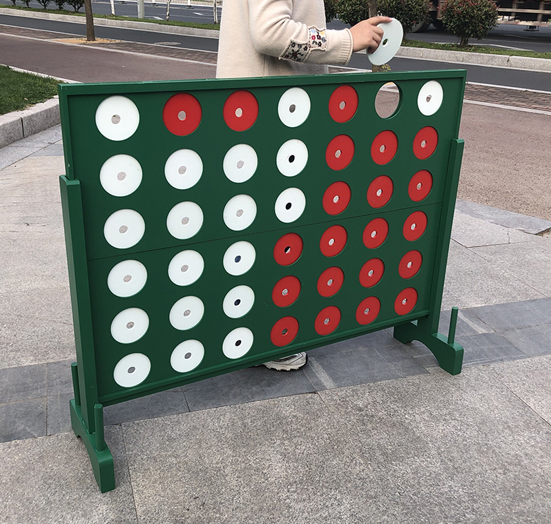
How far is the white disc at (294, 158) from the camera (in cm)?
233.8
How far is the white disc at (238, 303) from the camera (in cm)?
244.5
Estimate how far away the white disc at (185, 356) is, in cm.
239.1
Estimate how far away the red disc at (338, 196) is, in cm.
252.9
